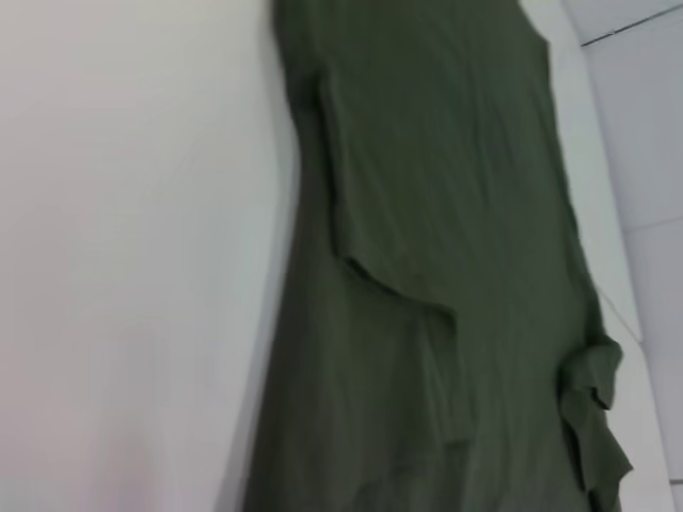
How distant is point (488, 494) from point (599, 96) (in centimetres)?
91.3

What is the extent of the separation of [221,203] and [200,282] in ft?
0.114

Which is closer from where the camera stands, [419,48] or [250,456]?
[250,456]

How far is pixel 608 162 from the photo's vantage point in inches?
41.25

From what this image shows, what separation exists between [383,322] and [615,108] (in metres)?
0.929

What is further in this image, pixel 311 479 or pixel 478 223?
pixel 478 223

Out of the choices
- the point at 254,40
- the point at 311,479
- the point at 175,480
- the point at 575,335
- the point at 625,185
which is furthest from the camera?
the point at 625,185

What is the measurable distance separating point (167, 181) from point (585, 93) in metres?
0.967

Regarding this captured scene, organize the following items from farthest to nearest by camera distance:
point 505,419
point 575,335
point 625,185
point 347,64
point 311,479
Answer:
point 625,185 > point 575,335 > point 505,419 > point 347,64 > point 311,479

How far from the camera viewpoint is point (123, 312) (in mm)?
189

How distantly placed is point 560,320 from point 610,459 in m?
0.119

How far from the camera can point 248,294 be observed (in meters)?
0.238

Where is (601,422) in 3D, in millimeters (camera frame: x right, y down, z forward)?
(223, 136, 547)

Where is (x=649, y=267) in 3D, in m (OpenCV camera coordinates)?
(0.459, 0.011, 0.956)

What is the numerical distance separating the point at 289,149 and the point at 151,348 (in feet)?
0.404

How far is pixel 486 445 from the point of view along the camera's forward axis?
370 mm

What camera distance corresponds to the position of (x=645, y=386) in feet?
2.826

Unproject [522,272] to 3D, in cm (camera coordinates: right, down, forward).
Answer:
(14.6, 1.0, 50.7)

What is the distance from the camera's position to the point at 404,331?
0.317m

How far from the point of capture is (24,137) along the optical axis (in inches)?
6.95

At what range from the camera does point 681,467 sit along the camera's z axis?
843mm

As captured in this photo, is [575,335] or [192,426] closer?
[192,426]

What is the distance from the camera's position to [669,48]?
1.056 m
